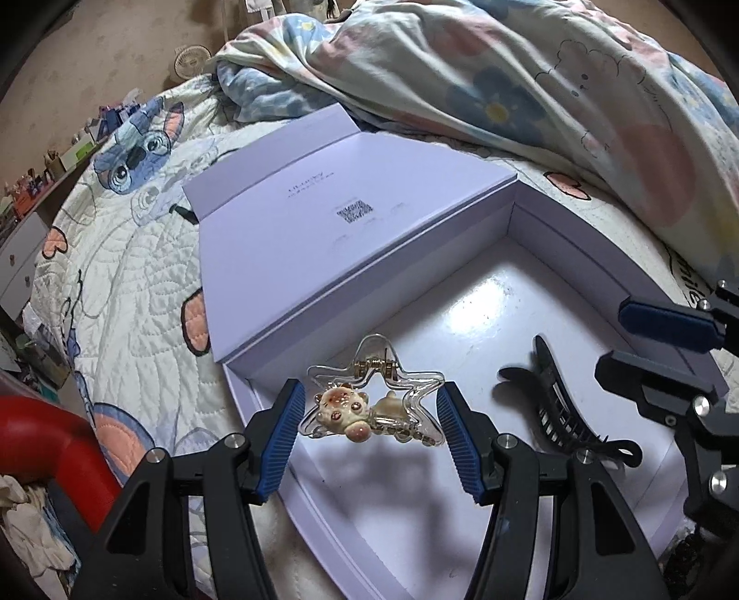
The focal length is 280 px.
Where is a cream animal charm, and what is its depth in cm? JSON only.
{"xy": [342, 407], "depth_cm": 9.2}
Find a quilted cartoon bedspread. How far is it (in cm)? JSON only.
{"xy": [137, 400], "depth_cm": 15.5}
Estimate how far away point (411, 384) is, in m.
0.113
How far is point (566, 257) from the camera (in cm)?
16.4
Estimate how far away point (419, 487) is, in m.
0.128
